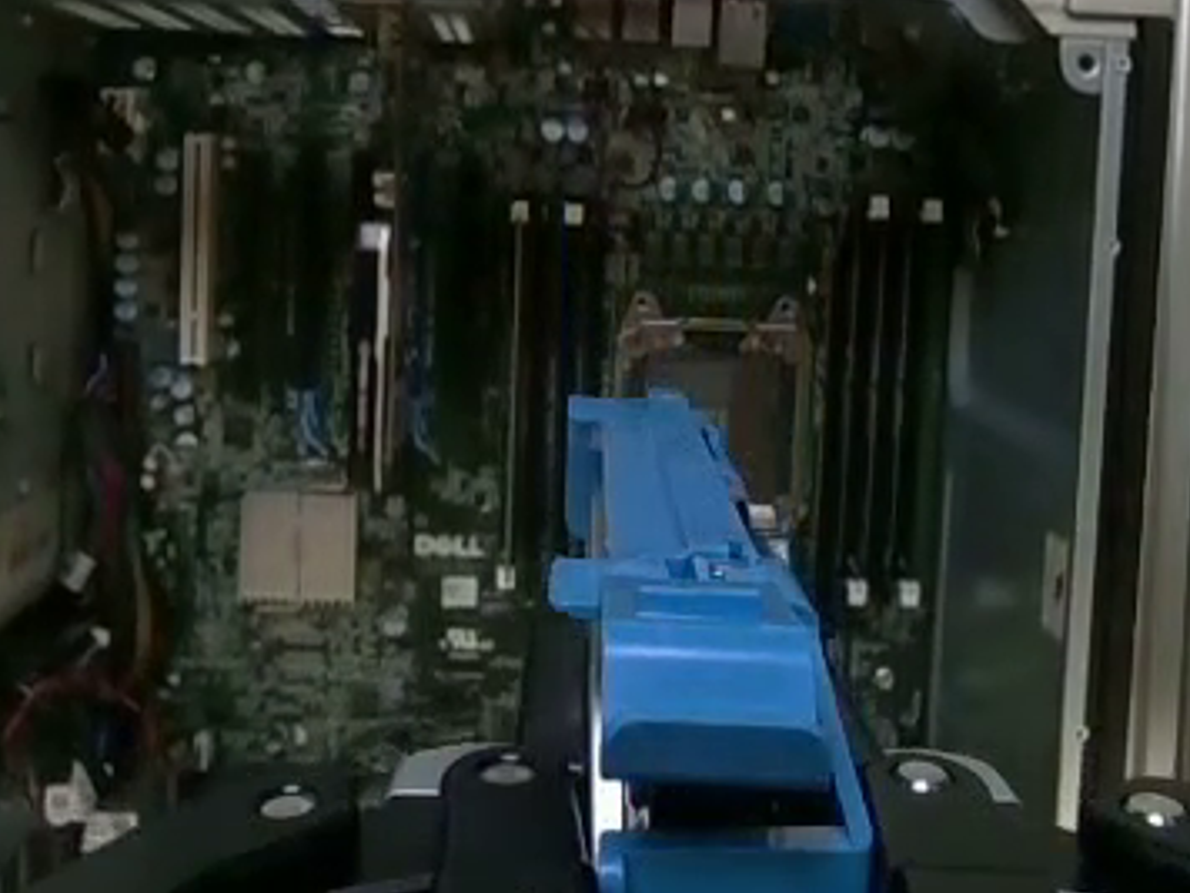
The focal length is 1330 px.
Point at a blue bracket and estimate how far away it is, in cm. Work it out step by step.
Location: (720, 707)
Edge pixels: (601, 735), (834, 694)
Size in the image = √((834 − 601)² + (735 − 694)²) = 237 px
True size ≈ 2.2 cm
Depth = focal length × true size / size in the image = 1330 × 2.2 / 237 = 12.3 cm
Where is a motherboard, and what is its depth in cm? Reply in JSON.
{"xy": [402, 232], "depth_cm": 45.0}
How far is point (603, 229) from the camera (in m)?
0.510
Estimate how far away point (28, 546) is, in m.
0.458
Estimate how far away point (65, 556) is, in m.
0.493
